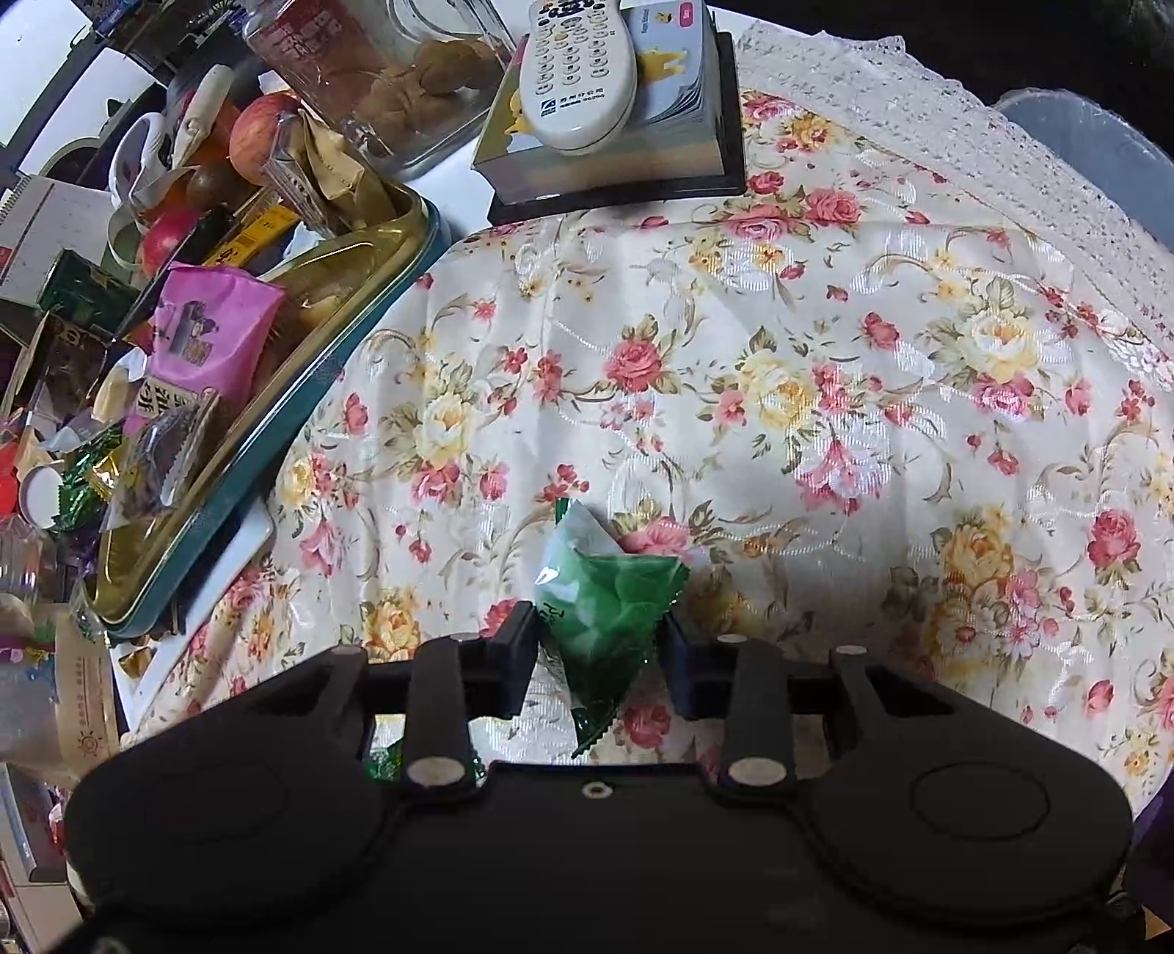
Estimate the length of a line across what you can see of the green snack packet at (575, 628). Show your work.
Physical size ≈ 3.0 cm
Endpoints: (537, 608), (644, 664)
Size in pixels = sqrt((644 - 537)^2 + (664 - 608)^2) = 121 px
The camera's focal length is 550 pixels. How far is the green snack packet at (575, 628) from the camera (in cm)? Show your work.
Depth = focal length * physical size / size in pixels = 550 * 3.0 / 121 = 13.6 cm
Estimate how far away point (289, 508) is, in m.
0.23
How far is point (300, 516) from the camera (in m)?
0.23
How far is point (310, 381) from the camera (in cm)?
22.0
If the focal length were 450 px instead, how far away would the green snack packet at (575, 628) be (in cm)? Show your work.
Depth = focal length * physical size / size in pixels = 450 * 3.0 / 121 = 11.2 cm
